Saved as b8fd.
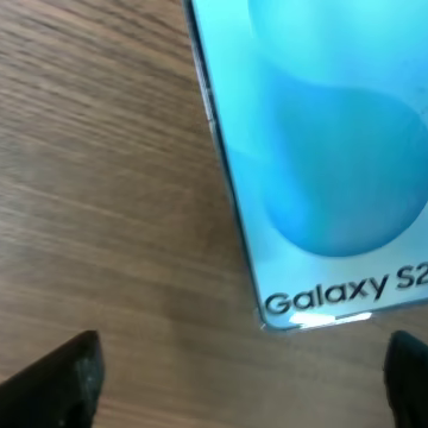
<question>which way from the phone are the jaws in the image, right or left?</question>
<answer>left</answer>
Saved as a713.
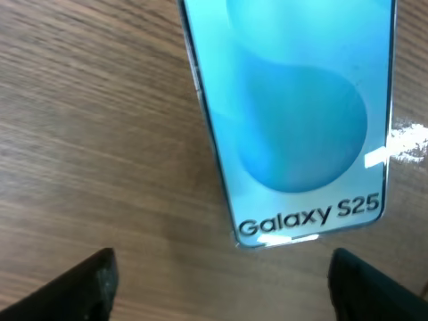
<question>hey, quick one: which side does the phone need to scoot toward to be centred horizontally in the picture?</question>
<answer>left</answer>
